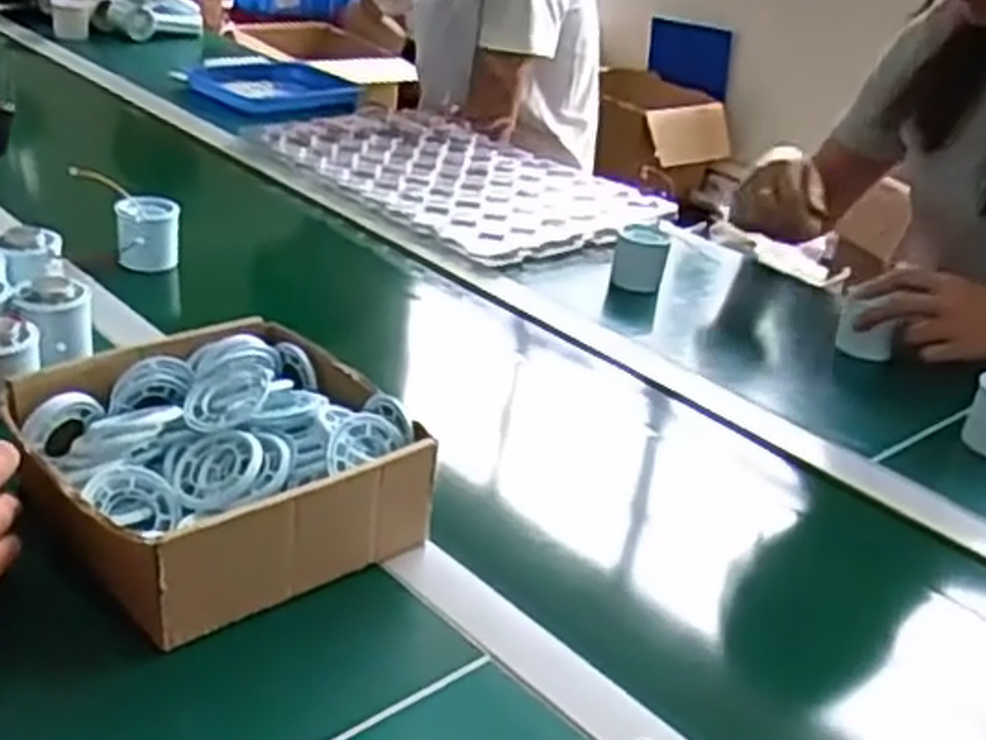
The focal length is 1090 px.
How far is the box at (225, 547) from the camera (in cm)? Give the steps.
Opposite edges: (83, 563), (419, 424)
Real size ≈ 22.3 cm
Size in pixels = √((419 − 83)² + (563 − 424)²) = 364 px
Depth = focal length × real size / size in pixels = 1090 × 22.3 / 364 = 66.8 cm
